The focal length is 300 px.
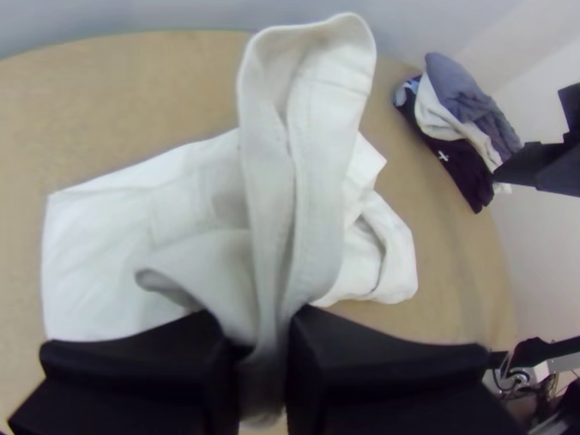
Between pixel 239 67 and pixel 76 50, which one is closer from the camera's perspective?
pixel 76 50

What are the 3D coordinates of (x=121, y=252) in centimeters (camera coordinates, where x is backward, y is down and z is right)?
(-21.5, 2.9, -13.8)

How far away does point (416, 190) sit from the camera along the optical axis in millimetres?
454

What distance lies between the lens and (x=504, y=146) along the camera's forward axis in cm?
43.6

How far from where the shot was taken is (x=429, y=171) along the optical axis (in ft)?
1.629

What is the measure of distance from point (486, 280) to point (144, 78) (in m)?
0.686

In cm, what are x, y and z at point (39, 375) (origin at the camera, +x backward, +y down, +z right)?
(-15.0, 13.0, -20.3)

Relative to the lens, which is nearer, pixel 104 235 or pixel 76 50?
pixel 104 235

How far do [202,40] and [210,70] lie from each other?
0.200 feet

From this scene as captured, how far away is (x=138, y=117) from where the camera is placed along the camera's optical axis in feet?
0.863

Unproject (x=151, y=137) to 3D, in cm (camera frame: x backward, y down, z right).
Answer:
(-26.5, -8.1, -13.6)

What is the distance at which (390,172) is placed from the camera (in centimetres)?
43.1

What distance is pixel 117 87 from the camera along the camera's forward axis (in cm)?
26.0

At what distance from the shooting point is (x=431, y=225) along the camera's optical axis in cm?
44.9

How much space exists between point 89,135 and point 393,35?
67.6 cm

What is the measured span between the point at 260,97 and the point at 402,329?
0.351 m

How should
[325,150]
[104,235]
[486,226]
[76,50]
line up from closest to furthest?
[325,150]
[104,235]
[76,50]
[486,226]

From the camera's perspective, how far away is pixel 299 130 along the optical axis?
11.3 cm

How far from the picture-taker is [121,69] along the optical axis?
0.875 ft

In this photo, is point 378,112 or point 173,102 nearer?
point 173,102

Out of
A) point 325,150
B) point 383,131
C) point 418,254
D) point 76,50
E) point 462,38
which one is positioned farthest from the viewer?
point 462,38

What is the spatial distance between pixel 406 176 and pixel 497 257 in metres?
0.369

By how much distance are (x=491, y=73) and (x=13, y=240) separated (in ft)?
4.968
